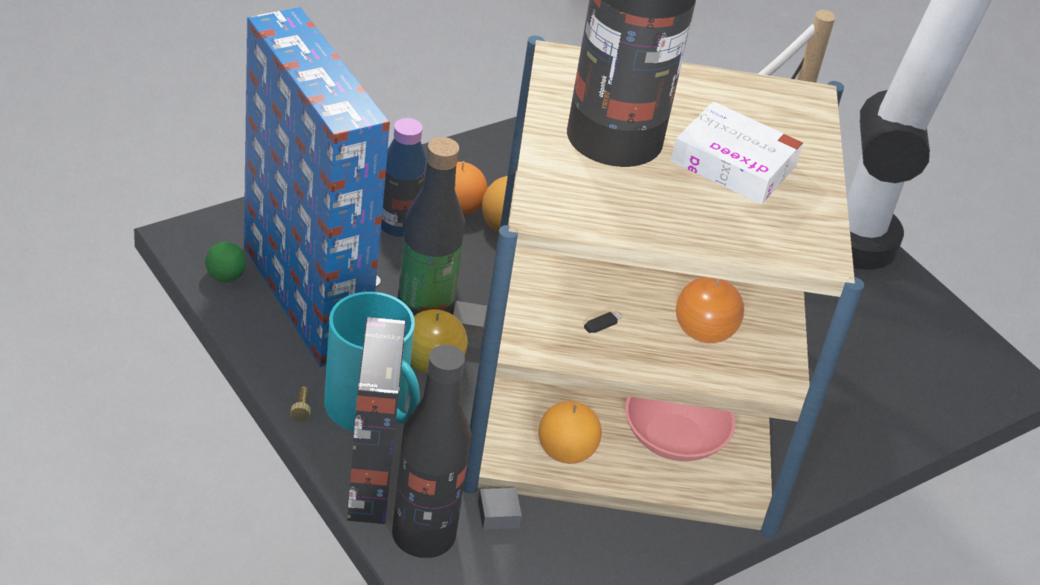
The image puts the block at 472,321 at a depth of six feet.
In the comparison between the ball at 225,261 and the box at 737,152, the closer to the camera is the box.
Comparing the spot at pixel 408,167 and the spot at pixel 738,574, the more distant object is the spot at pixel 738,574.
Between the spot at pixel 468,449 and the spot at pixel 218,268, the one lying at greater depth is the spot at pixel 218,268.
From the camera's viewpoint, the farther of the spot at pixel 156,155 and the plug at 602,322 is the spot at pixel 156,155.
